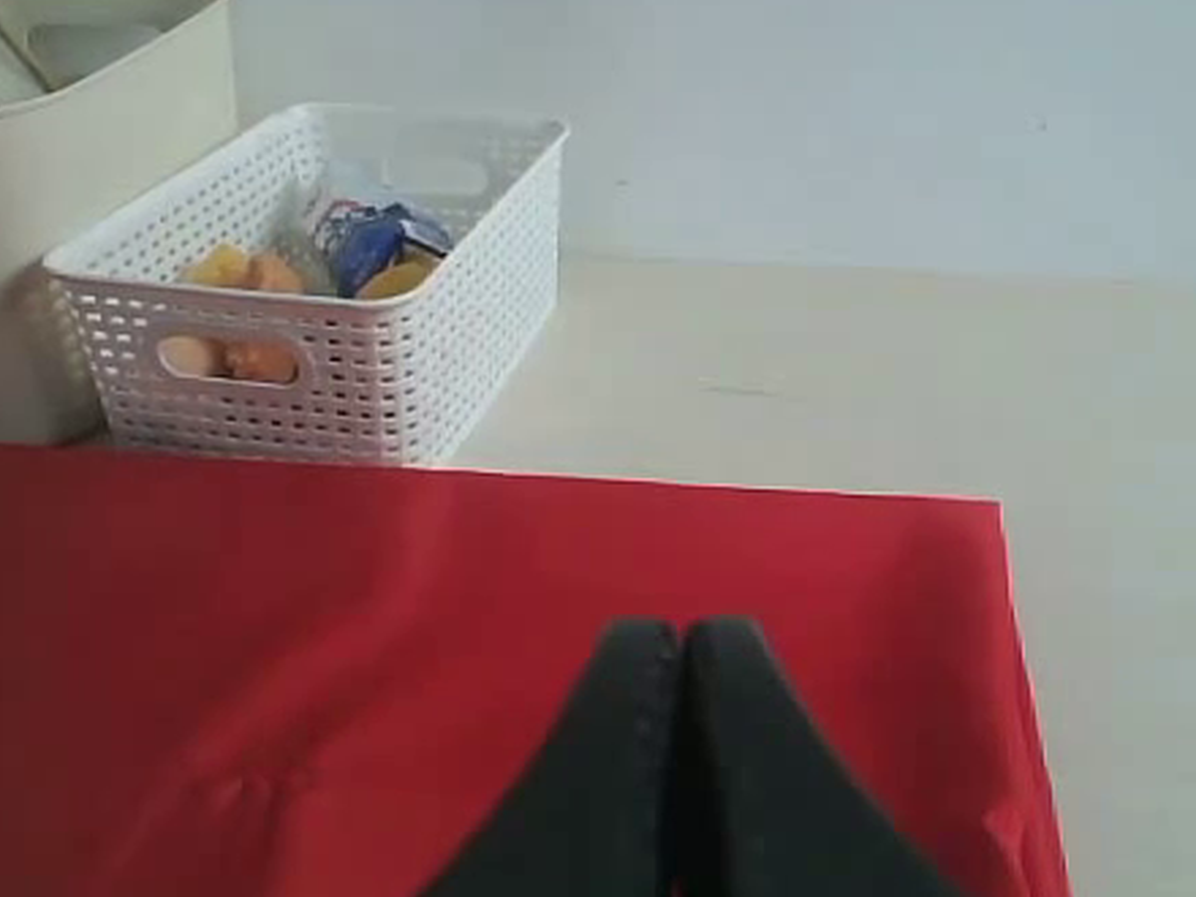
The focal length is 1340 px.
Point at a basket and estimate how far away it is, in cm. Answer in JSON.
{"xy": [395, 381], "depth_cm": 48.3}
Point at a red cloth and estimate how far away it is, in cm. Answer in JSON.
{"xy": [161, 721], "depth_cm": 39.1}
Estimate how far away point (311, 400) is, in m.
0.489
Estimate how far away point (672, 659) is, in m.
0.106
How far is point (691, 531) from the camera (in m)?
0.470
